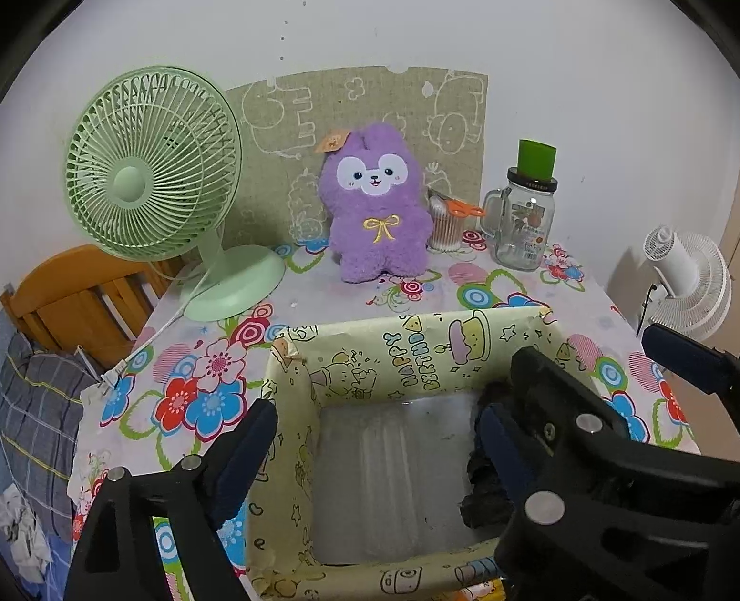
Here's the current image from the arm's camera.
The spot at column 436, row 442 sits 20.8 cm from the camera.
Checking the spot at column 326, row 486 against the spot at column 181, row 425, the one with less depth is the spot at column 326, row 486.
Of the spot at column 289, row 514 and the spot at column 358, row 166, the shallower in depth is the spot at column 289, row 514.
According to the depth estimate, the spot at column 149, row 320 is 36.2 cm from the camera.
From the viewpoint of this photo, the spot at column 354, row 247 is 36.3 cm away.
